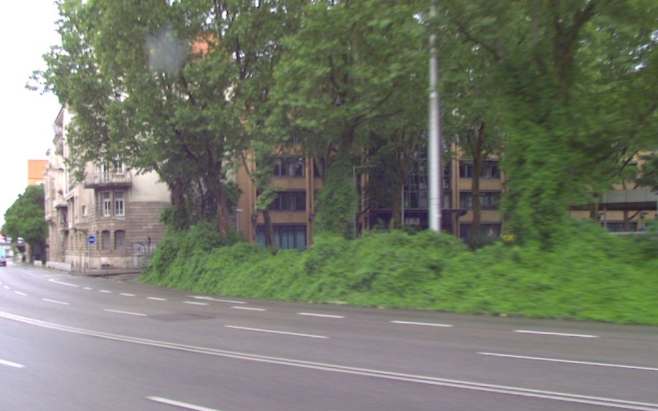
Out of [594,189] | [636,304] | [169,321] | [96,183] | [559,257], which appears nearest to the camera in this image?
[169,321]

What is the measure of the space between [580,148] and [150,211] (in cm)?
4156

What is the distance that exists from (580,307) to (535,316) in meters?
1.08

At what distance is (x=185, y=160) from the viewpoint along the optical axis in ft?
108

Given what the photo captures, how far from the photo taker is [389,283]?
2129cm

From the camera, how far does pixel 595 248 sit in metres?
20.0

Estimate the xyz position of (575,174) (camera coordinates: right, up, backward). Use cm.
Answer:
(782, 93, -2266)

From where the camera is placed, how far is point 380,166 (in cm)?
5887

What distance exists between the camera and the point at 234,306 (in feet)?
70.1

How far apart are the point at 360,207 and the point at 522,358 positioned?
1764cm

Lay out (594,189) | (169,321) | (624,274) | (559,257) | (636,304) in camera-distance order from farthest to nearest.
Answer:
(594,189), (559,257), (624,274), (636,304), (169,321)

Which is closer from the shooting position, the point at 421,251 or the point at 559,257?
the point at 559,257

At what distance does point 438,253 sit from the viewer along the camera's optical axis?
2173 centimetres

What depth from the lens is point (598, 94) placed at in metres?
24.2

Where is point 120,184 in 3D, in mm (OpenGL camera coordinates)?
(-18893, 1998, -55393)

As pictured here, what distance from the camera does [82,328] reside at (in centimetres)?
1381

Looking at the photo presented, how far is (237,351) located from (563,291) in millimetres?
11349

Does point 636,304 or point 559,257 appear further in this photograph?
point 559,257

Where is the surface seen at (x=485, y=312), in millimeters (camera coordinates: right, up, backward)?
(4287, -2953, -18858)

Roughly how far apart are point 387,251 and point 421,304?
257 cm

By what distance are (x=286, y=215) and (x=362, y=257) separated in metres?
38.6

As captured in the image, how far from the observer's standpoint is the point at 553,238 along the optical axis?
22.2m
